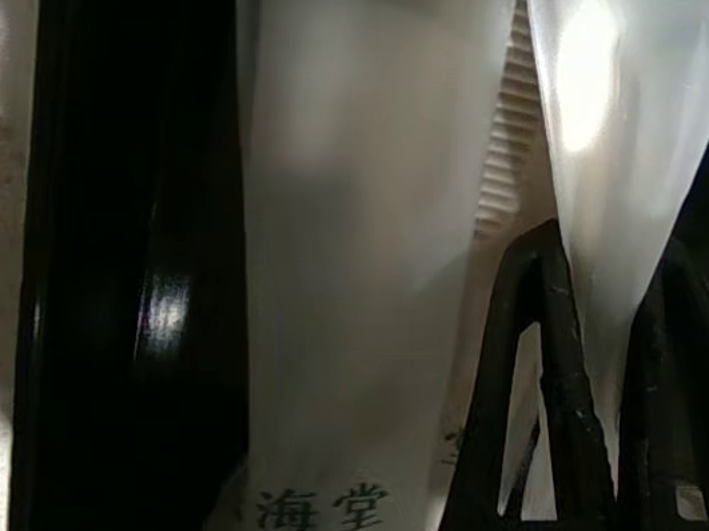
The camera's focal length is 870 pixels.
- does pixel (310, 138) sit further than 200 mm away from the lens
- no
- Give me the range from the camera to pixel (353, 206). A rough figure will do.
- Maybe 134 mm.
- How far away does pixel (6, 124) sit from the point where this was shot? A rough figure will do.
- About 152 mm from the camera.
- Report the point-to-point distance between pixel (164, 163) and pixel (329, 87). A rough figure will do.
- approx 32 mm
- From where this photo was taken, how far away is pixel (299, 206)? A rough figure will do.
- Close to 136 mm.
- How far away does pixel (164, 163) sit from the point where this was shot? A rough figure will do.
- That's 143 mm.
